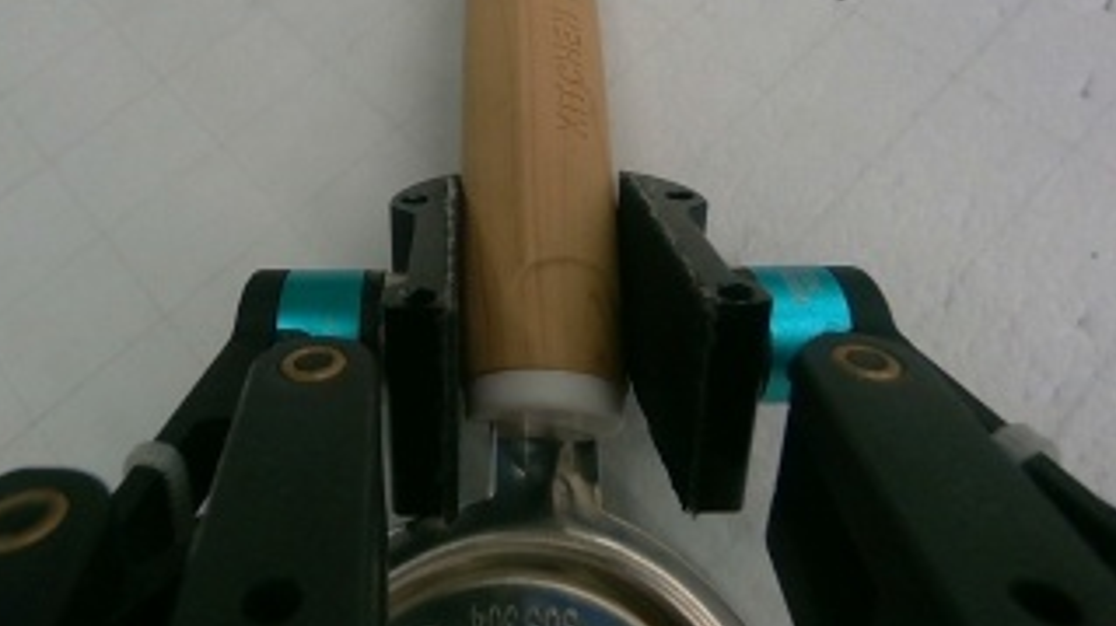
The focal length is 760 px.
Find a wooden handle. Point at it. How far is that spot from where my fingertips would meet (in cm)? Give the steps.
Where the fingertips would meet: pixel (520, 256), depth ≈ 11.2 cm
Wooden handle: pixel (537, 138), depth ≈ 9.2 cm
Ahead = object depth - fingertip depth = 9.2 - 11.2 = -2.0 cm
Right of the fingertips ≈ 0.0 cm
Down from the fingertips ≈ -1.5 cm
Straight-line distance = √(ahead² + right² + down²) = √((-2.0)² + 0.0² + (-1.5)²) = 2.5 cm
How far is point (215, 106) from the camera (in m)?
0.135
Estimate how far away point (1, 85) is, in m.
0.142
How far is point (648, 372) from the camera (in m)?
0.082
